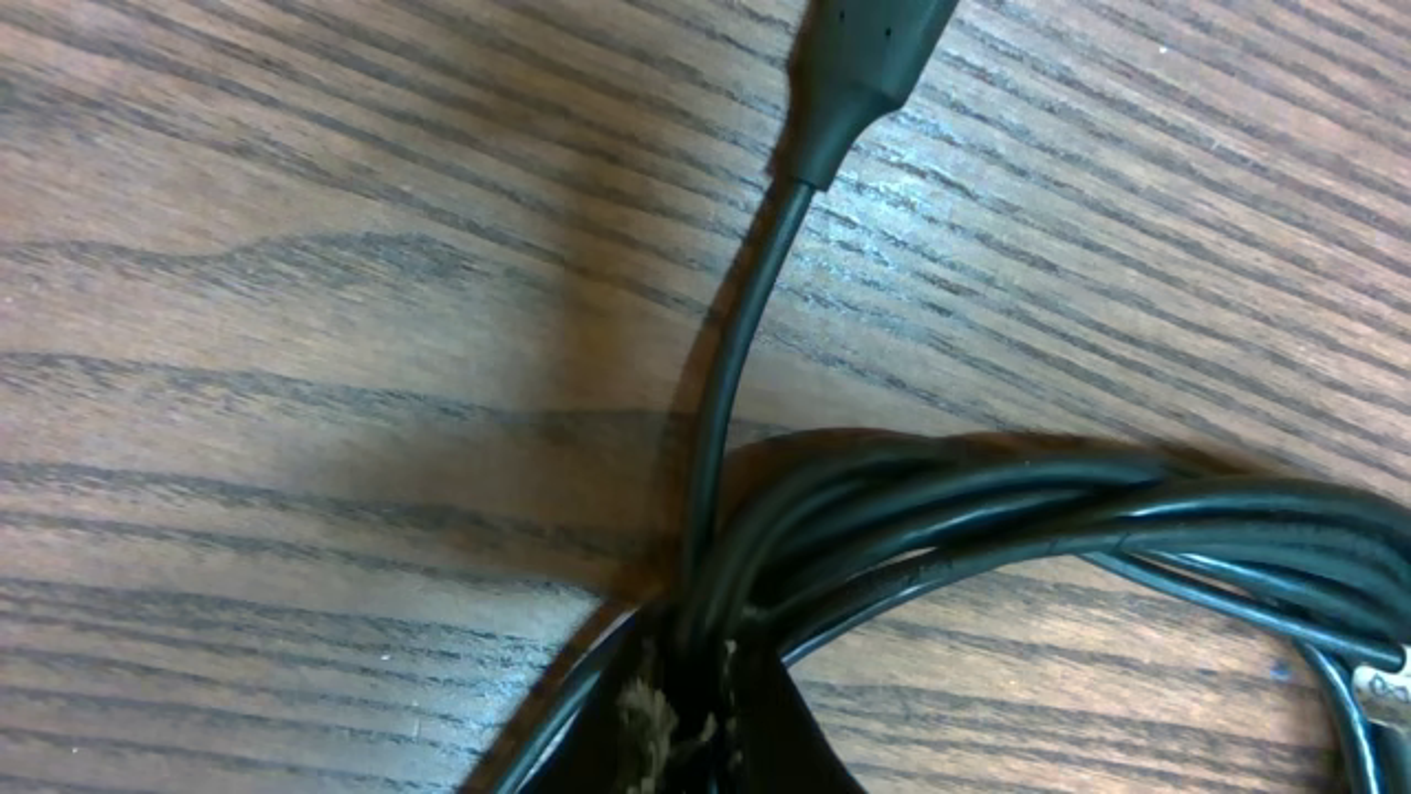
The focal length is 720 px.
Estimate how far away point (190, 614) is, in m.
0.099
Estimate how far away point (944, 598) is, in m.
0.107
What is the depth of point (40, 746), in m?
0.101
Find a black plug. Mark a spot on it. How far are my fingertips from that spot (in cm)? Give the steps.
Where the fingertips would meet: pixel (700, 651), depth: about 9.5 cm
Black plug: pixel (869, 40), depth: about 8.5 cm
Forward = object depth - fingertip depth = 8.5 - 9.5 = -1.0 cm
Right of the fingertips: about 2.0 cm
Down from the fingertips: about -7.6 cm
Straight-line distance = sqrt(forward^2 + right^2 + down^2) = sqrt((-1.0)^2 + 2.0^2 + (-7.6)^2) = 7.9 cm
